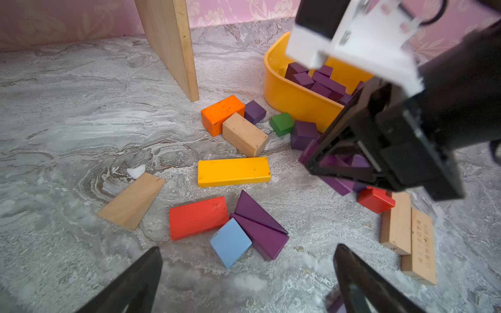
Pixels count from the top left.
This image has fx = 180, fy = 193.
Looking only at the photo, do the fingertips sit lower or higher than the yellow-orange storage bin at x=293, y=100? lower
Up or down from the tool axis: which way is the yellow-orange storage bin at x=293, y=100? up
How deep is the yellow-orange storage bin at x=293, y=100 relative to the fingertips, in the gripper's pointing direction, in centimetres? 20.6 centimetres
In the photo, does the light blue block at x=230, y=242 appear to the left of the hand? yep
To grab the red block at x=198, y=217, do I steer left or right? left
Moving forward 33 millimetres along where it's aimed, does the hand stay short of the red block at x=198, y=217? yep
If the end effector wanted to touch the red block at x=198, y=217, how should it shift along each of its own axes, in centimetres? left 5.4 centimetres, down 5.3 centimetres, forward 7.7 centimetres
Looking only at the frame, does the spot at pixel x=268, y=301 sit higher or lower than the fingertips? lower
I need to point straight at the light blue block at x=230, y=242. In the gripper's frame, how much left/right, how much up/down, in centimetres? left 1.7 centimetres, down 5.6 centimetres
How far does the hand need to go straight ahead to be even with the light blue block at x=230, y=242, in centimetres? 5.0 centimetres
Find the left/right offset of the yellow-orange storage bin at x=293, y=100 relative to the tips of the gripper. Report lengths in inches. right 2.6 inches
